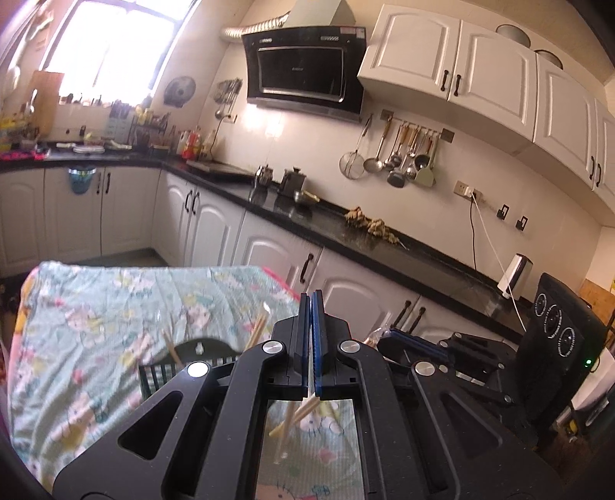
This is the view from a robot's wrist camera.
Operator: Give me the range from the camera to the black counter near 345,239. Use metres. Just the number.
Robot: 0.884
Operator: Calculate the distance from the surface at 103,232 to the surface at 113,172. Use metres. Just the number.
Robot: 0.384
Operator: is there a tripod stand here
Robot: no
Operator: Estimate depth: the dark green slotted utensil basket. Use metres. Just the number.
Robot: 0.240
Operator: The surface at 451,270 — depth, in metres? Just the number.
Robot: 1.020
